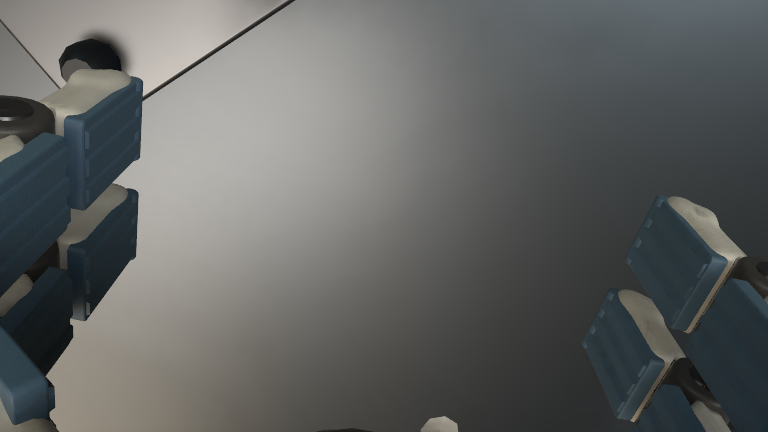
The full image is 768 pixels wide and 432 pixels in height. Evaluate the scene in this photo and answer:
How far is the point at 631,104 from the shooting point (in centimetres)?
27.2

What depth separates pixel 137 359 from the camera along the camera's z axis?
0.353 m

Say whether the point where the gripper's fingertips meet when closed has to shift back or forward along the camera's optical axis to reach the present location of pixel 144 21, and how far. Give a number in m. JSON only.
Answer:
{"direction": "forward", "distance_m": 0.071}

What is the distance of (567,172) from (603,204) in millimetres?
26

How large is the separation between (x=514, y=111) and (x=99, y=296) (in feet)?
0.650

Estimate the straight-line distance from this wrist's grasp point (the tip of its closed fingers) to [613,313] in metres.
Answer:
0.061

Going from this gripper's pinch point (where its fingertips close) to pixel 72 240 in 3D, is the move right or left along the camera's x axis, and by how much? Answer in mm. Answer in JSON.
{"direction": "left", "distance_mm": 64}

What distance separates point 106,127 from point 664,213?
0.399 feet

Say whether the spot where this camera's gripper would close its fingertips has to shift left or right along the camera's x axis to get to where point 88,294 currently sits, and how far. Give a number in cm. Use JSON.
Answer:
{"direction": "left", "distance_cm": 6.4}

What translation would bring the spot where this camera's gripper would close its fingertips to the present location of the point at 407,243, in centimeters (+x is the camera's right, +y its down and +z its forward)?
(1.1, 1.2, 16.1)

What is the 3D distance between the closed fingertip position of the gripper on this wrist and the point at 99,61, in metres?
0.136

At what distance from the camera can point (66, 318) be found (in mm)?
118

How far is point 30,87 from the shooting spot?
0.275 meters

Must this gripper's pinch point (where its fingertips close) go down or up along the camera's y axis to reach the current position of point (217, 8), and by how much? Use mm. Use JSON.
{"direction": "up", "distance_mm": 77}

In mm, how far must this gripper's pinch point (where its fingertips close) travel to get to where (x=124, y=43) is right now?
140

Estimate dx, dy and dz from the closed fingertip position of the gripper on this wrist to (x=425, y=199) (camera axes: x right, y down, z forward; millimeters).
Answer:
(19, -10, 148)

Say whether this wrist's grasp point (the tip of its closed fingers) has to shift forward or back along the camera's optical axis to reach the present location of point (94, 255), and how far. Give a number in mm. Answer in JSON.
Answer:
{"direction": "back", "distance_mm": 25}

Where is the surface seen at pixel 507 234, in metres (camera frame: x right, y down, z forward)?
(0.062, 0.009, 0.306)

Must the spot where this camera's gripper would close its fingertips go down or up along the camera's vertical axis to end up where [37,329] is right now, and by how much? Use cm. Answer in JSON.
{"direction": "down", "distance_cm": 1.8}

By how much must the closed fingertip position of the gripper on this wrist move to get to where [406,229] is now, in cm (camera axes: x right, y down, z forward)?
(1.0, 0.5, 15.7)
